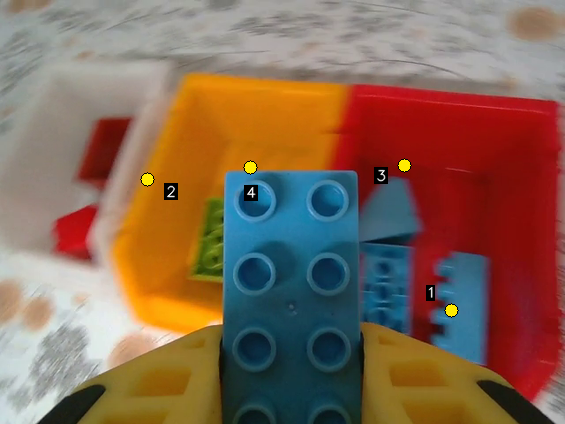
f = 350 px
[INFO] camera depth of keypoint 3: 27 cm
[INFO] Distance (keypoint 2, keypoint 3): 19 cm
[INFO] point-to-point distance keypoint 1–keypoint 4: 19 cm
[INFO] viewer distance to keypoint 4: 30 cm
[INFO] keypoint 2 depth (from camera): 23 cm
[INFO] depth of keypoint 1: 20 cm
